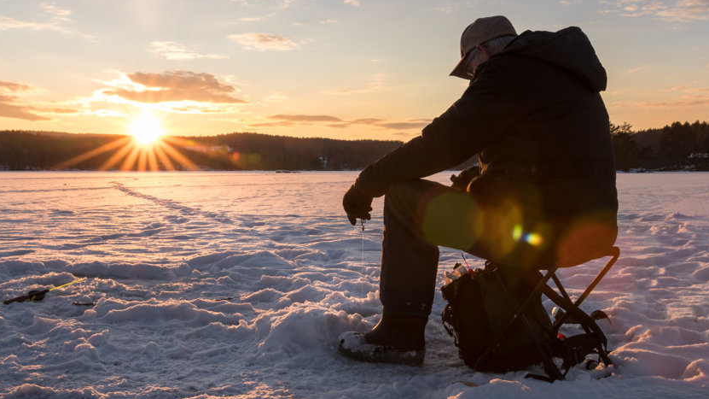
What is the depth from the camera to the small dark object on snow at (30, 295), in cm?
405.1
